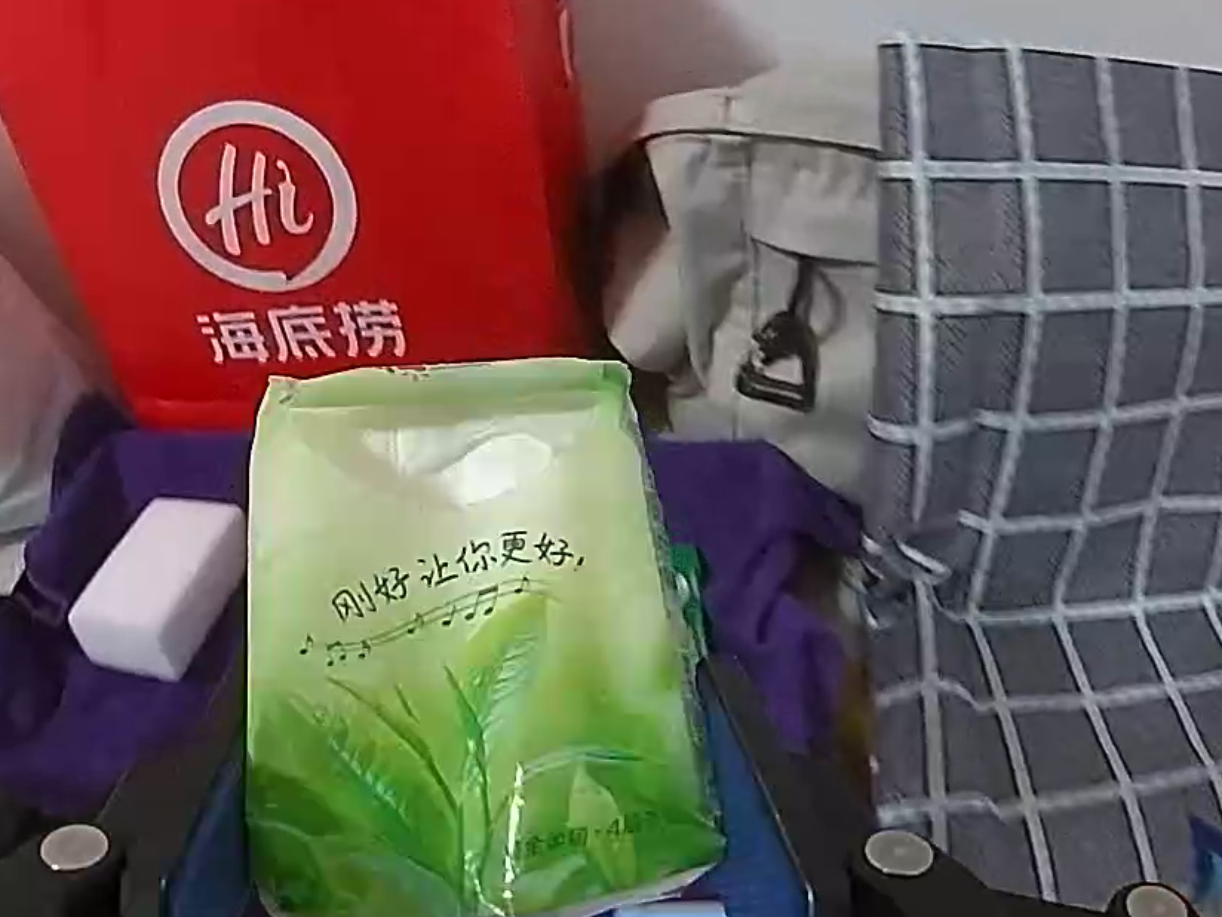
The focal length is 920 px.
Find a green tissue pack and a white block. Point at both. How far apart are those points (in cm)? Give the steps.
Green tissue pack: at (470, 701), depth ~ 9.7 cm
White block: at (150, 607), depth ~ 34.4 cm
Difference in the image plane ~ 13.8 cm
Depth difference = 34.4 - 9.7 = 24.7 cm
Total distance = sqrt(difference in the image plane**2 + depth difference**2) = sqrt(13.8**2 + 24.7**2) = 28.3 cm
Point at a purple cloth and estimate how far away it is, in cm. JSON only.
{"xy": [18, 714], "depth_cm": 34.1}
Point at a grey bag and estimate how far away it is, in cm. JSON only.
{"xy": [743, 285], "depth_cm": 35.4}
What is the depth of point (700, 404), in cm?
39.0
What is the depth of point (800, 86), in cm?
30.4
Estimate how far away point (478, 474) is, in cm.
11.5
